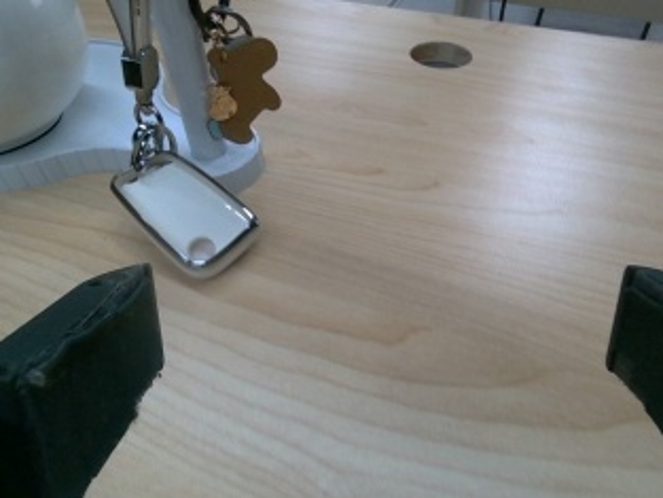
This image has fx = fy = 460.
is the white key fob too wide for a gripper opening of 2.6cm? Yes.
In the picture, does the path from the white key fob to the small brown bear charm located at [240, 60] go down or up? Up.
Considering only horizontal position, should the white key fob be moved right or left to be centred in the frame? Right.
